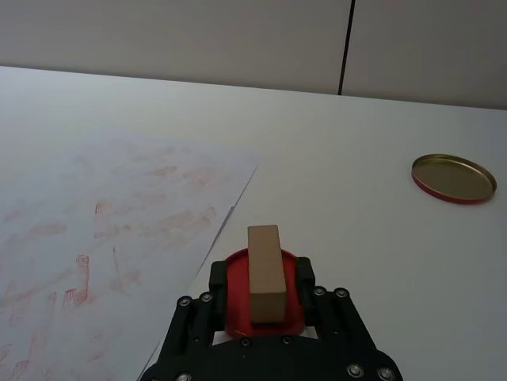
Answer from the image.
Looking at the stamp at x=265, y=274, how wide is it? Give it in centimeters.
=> About 1.8 cm
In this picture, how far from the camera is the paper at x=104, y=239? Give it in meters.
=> About 0.242 m
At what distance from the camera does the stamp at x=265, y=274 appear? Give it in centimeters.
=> About 16.0 cm
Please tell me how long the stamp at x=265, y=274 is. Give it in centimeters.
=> About 5.1 cm
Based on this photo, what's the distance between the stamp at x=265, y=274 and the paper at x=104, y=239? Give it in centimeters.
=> About 14.7 cm
